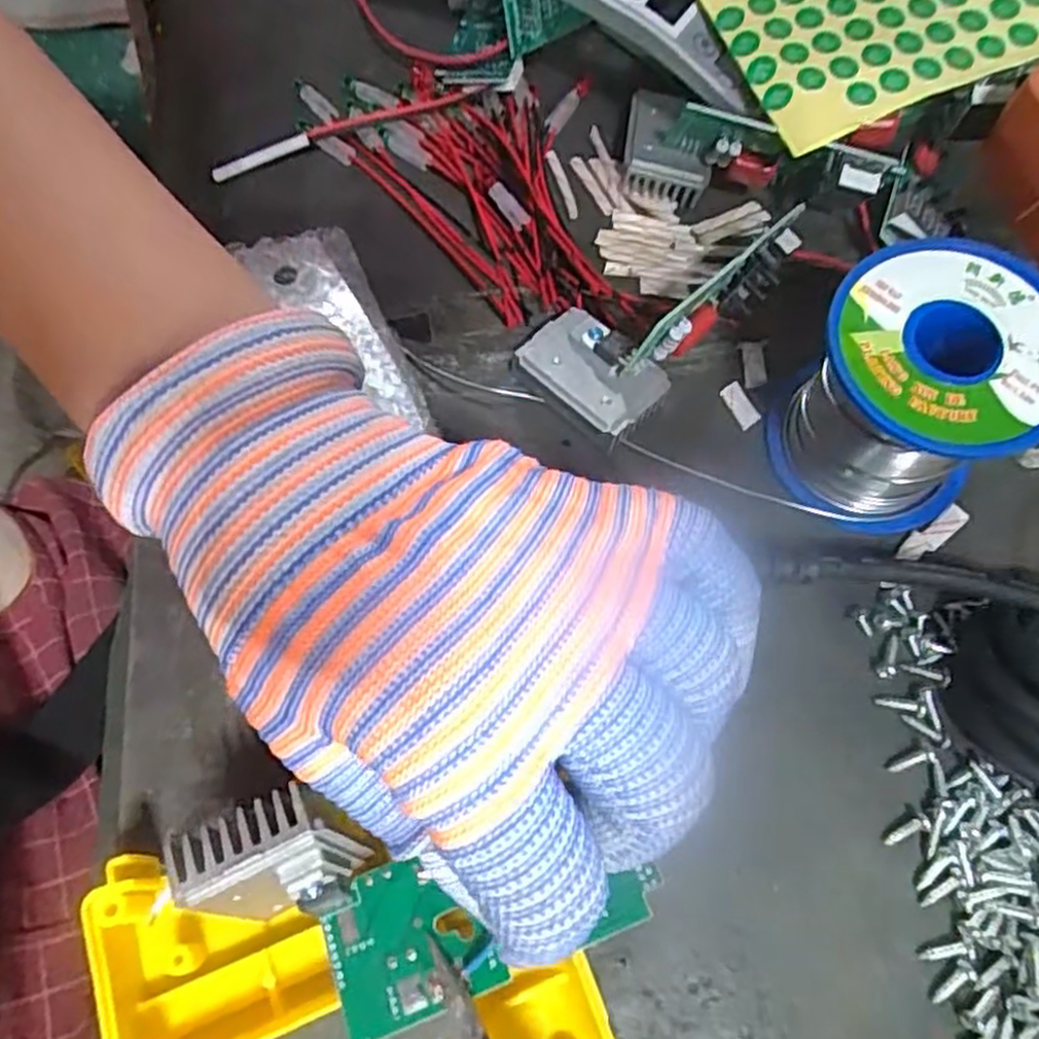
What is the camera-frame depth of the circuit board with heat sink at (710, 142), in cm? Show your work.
Edge pixels: (623, 150), (779, 150)
Real size parallel to the image plane ≈ 5.9 cm
Size in the image = 779 - 623 = 156 px
Focal length ≈ 760 px
Depth = focal length × real size / size in the image = 760 × 5.9 / 156 = 28.7 cm
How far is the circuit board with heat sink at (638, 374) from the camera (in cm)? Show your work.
Edge pixels: (569, 410), (801, 204)
Real size parallel to the image plane ≈ 10.3 cm
Size in the image = √((801 - 569)² + (410 - 204)²) = 310 px
Depth = focal length × real size / size in the image = 760 × 10.3 / 310 = 25.3 cm
